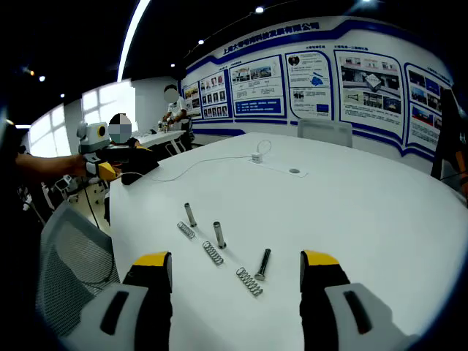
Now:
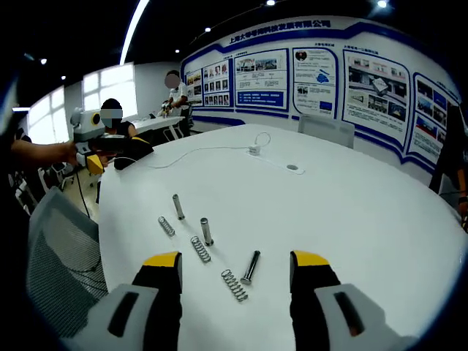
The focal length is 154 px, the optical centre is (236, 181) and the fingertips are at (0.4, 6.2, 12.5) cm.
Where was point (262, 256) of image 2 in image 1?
[272, 253]
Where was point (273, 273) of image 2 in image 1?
[284, 269]
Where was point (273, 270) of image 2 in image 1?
[284, 266]
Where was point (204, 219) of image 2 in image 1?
[216, 222]
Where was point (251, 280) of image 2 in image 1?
[264, 275]
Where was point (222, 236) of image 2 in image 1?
[234, 238]
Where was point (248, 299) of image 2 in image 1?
[263, 293]
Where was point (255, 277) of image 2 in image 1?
[268, 273]
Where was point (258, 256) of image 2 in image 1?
[269, 253]
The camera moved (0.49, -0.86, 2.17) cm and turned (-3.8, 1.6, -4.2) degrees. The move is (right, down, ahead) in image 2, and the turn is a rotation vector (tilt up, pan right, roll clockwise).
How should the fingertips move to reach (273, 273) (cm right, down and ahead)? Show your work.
Same point in image 1: (284, 269)
Lens distortion: large, but it mostly cancels out here
With the camera's turn undone = (284, 269) rotated by (3.8, -1.6, 4.2) degrees = (272, 258)
Parallax in y = 258 - 273 = -15 px
Pixels from centre = 258 - 181 = 77 px
Depth = (focal length × move down - pixels from centre × move ahead) / parallax = (154 × (-0.86) - 77 × 2.17) / (-15) = (-132.44 - 167.09) / (-15) = -299.53 / (-15) = 20.0 cm
Right of the camera ≈ 5.6 cm
Down from the camera ≈ 14.2 cm
Offset = (right, down, depth) - fingertips = (5.6, 14.2, 20.0) - (0.4, 6.2, 12.5) = (5.2, 8.0, 7.5) cm
Between the fingers? no
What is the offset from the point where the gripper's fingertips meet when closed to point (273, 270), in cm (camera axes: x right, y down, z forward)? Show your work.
Same point in image 1: (284, 266)
Lens distortion: large, but it mostly cancels out here
With the camera's turn undone = (284, 266) rotated by (3.8, -1.6, 4.2) degrees = (272, 256)
Parallax in y = 256 - 270 = -14 px
Pixels from centre = 256 - 181 = 75 px
Depth = (focal length × move down - pixels from centre × move ahead) / parallax = (154 × (-0.86) - 75 × 2.17) / (-14) = (-132.44 - 162.75) / (-14) = -295.19 / (-14) = 21.1 cm
Right of the camera ≈ 5.8 cm
Down from the camera ≈ 14.2 cm
Offset = (right, down, depth) - fingertips = (5.8, 14.2, 21.1) - (0.4, 6.2, 12.5) = (5.4, 8.0, 8.6) cm
Between the fingers? no
